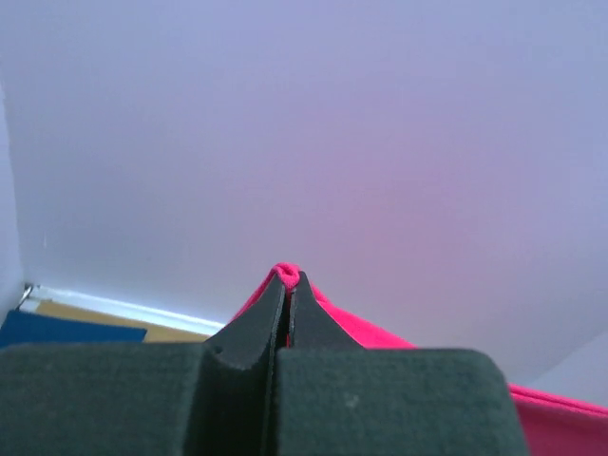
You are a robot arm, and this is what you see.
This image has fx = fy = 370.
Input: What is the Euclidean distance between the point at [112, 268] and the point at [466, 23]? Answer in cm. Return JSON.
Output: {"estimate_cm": 68.0}
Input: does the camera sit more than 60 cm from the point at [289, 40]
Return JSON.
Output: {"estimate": false}
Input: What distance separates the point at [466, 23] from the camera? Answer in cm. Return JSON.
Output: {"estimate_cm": 43.5}
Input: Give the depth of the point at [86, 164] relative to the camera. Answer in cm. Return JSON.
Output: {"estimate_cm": 54.9}
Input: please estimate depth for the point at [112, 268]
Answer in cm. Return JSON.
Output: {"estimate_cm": 68.5}
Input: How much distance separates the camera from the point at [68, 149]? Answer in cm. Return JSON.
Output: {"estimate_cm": 53.3}
